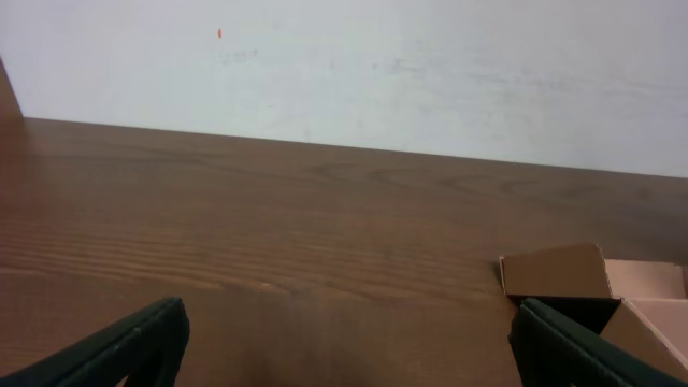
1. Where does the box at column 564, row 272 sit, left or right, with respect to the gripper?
Right
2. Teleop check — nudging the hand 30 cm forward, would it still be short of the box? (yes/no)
No
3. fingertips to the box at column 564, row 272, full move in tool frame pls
Right: 16.9 cm, down: 10.0 cm, forward: 14.3 cm
